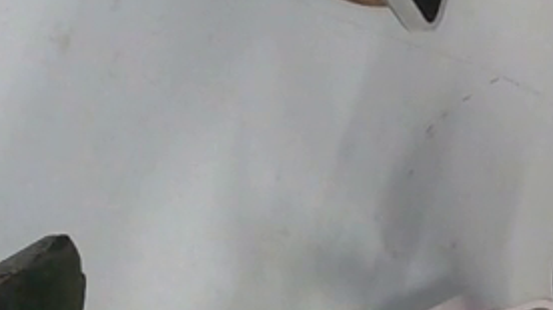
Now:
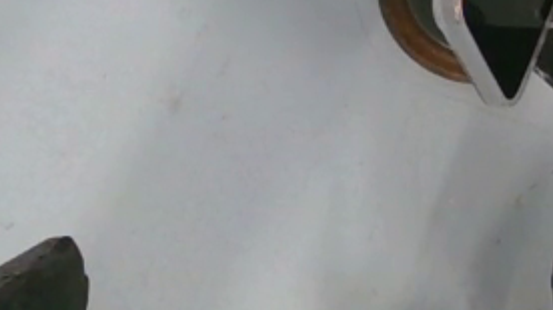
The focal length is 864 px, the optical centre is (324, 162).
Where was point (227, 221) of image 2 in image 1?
[126, 165]
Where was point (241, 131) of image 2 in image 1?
[137, 68]
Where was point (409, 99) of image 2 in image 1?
[315, 28]
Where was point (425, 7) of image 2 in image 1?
out of view
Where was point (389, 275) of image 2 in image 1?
[300, 213]
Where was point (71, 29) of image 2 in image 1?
out of view
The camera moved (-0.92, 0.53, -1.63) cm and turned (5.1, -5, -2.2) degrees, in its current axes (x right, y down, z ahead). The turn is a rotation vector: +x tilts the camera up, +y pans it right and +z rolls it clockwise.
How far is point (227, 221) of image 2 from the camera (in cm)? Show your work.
Match in image 1: (126, 165)
Lens distortion: small
Without the rotation = (126, 165) rotated by (-5.1, 5, 2.2) degrees = (202, 235)
Shift in x = 202 - 227 = -25 px
Pixels from centre = 202 - 324 = -122 px
Depth = (focal length × move right - pixels from centre × move ahead) / shift = (864 × (-0.92) - (-122) × (-1.63)) / (-25) = (-794.88 - 198.86) / (-25) = -993.74 / (-25) = 39.7 cm
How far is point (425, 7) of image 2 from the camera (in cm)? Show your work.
Match in image 1: out of view, so can't triangulate
Depth by eye ≈ 43.6 cm
